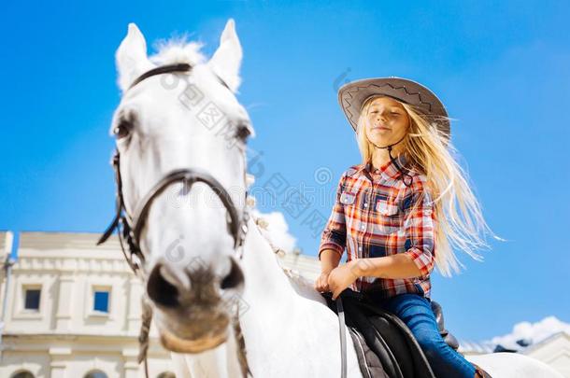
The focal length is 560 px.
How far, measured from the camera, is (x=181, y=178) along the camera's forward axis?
163 cm

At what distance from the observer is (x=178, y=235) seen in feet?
5.01

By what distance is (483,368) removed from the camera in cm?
297

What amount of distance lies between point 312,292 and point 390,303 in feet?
1.23

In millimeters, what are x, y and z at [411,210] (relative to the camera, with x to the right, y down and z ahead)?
(571, 97, 2543)

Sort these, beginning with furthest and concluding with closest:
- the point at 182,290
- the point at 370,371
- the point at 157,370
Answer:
1. the point at 157,370
2. the point at 370,371
3. the point at 182,290

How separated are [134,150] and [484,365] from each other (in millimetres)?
2247

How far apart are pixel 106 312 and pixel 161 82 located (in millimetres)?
24222

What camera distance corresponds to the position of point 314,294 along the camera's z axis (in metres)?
2.42

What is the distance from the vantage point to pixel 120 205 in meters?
1.92

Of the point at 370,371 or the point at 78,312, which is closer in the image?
the point at 370,371

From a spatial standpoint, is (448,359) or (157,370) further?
(157,370)

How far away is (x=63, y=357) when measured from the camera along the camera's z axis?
76.8 feet

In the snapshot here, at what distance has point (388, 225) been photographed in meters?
2.59

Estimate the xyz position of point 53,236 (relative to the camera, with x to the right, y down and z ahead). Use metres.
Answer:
(-10.07, 2.07, 24.56)

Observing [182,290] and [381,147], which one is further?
[381,147]

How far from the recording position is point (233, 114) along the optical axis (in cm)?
188

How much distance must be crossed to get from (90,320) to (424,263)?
24.0 meters

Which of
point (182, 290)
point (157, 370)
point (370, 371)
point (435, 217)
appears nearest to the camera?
point (182, 290)

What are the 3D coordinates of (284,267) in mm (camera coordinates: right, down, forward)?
(-2, 332, 2389)

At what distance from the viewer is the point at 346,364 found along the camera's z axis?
2.07 metres

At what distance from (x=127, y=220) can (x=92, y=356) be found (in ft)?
79.1

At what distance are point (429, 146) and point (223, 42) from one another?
1175 millimetres
